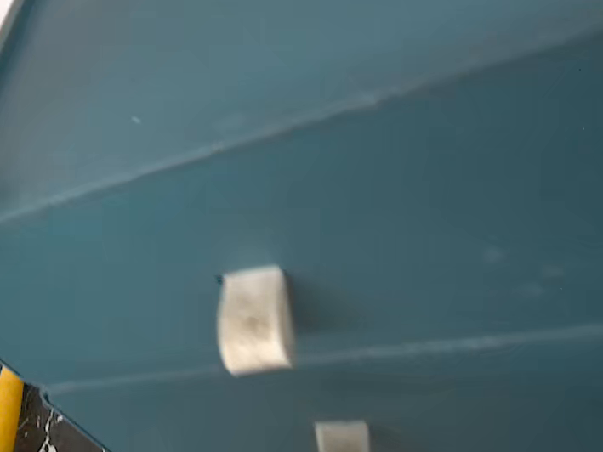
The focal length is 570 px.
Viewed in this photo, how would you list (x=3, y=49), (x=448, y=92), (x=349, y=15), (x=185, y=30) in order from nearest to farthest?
(x=448, y=92) → (x=349, y=15) → (x=185, y=30) → (x=3, y=49)

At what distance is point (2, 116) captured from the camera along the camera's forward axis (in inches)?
6.41

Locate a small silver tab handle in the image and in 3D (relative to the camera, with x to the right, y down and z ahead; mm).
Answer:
[256,321], at (-10, 19, 128)

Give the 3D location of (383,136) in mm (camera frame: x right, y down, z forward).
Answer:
(12, -15, 113)

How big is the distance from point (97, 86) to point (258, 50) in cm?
4.8

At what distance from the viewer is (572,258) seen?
13.7 cm

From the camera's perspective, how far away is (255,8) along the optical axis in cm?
14.5

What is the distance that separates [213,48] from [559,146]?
71 mm

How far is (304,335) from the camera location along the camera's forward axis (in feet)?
0.512

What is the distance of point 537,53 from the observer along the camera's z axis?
0.103 m

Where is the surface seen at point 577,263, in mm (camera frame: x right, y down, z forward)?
(48, 6, 138)

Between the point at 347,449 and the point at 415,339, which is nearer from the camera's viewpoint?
the point at 415,339

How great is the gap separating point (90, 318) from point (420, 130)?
3.64 inches

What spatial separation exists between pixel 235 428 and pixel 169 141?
11.1 centimetres

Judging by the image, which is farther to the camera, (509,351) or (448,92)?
(509,351)

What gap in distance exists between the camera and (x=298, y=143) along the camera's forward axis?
0.112 metres

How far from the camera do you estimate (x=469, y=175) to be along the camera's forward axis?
4.74 inches

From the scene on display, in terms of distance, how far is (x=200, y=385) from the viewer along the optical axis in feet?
0.577

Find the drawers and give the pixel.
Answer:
[435, 238]
